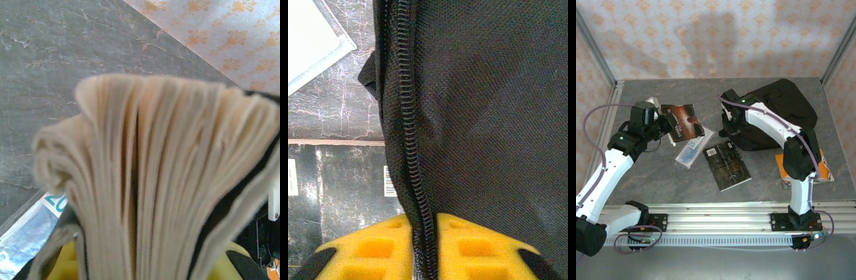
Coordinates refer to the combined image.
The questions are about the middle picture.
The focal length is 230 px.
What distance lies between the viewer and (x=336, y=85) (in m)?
0.17

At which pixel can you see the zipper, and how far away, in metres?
(408, 117), 0.087 metres

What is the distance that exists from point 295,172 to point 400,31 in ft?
0.46

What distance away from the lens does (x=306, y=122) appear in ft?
0.59

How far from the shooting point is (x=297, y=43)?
6.49 inches

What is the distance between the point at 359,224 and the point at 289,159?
0.07 m

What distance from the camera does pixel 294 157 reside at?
16.9cm

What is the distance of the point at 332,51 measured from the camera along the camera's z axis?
16.8cm

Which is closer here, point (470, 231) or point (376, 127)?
point (470, 231)

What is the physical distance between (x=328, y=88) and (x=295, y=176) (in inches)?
2.82

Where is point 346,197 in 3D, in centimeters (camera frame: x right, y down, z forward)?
(-6.3, 4.4, 17.7)

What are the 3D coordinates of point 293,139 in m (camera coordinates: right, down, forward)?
(-0.108, -0.001, 0.182)

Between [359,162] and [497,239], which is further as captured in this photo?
[359,162]

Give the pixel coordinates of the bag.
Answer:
[499, 117]

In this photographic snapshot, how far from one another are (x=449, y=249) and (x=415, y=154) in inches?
1.41

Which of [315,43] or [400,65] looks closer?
[400,65]

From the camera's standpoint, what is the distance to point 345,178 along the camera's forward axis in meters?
0.17

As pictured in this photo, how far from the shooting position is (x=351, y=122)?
18.0cm

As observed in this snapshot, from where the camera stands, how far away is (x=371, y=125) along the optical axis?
18.1cm
